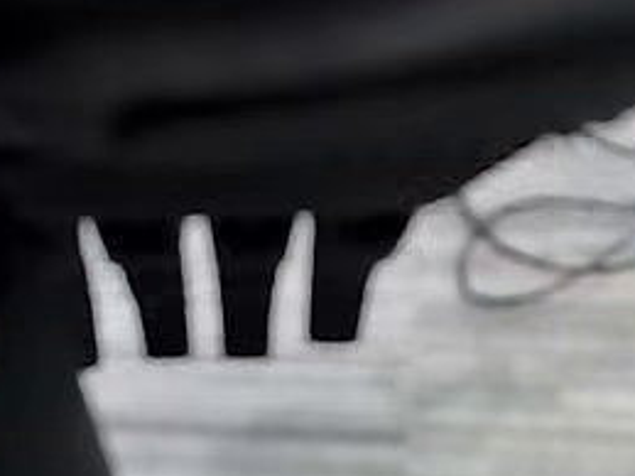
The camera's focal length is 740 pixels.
> Using depth, how far is the surface at (x=60, y=288) from the surface at (x=87, y=109) (mm)? Format: JSON
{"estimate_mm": 16}
> The surface at (x=467, y=430) — depth (mm)? Format: JSON
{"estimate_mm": 544}
> Is it the case that the surface at (x=479, y=469) is closer to the camera than the surface at (x=327, y=229)? Format: JSON
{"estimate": false}
> Report the point-to-point distance between the surface at (x=479, y=469) and the surface at (x=327, y=229). (Unit: mm) Format: JSON
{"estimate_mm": 469}
> depth of the surface at (x=471, y=371)
(Unit: mm) Format: JSON
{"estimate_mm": 565}
> What's the range from the camera to the surface at (x=87, y=109) (mm)? Format: JSON
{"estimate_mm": 58}
